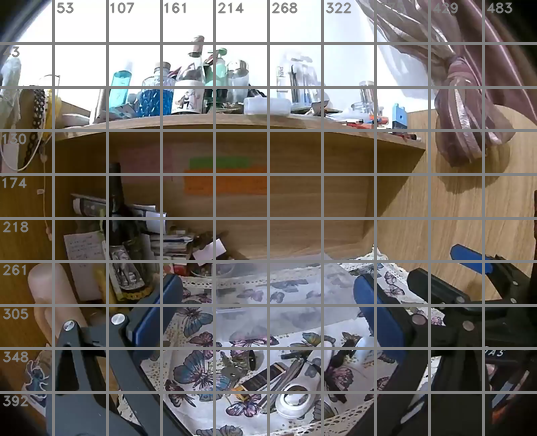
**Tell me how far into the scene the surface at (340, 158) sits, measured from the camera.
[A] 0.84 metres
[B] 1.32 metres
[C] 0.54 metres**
[C]

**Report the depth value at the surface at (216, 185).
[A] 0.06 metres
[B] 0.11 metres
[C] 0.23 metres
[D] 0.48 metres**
[D]

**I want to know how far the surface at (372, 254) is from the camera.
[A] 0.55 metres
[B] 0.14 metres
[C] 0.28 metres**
[A]

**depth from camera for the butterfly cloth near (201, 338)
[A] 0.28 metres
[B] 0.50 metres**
[A]

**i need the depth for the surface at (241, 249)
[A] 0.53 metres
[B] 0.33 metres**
[A]

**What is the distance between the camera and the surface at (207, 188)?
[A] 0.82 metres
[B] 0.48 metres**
[B]

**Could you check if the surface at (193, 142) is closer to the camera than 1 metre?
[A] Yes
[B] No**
[A]

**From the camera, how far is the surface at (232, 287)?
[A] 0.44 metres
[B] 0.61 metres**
[A]

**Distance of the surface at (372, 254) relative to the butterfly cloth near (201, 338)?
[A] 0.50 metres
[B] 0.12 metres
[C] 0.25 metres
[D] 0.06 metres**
[A]

